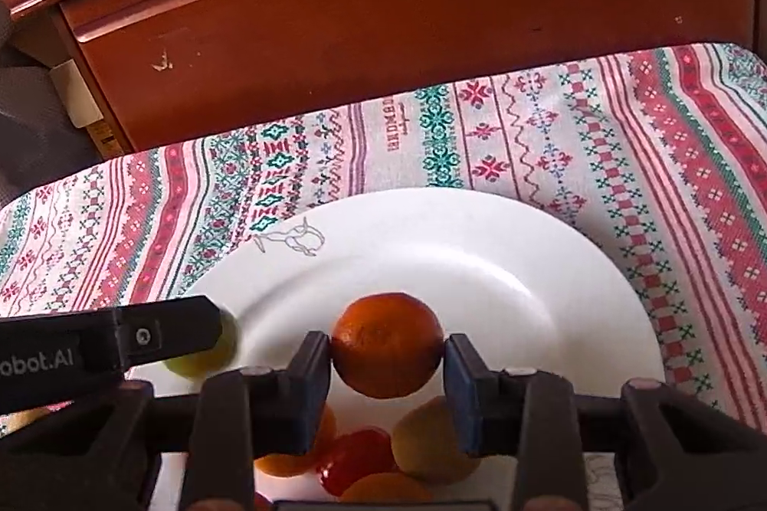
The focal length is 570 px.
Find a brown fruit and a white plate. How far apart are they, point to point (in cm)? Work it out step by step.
Brown fruit: pixel (388, 338), depth ≈ 14.2 cm
White plate: pixel (503, 272), depth ≈ 22.5 cm
Gap across the image ≈ 4.8 cm
Depth gap = 22.5 - 14.2 = 8.3 cm
Total distance = √(gap across the image² + depth gap²) = √(4.8² + 8.3²) = 9.6 cm
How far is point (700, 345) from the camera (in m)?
0.181
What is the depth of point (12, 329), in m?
0.098
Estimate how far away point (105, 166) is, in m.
0.361
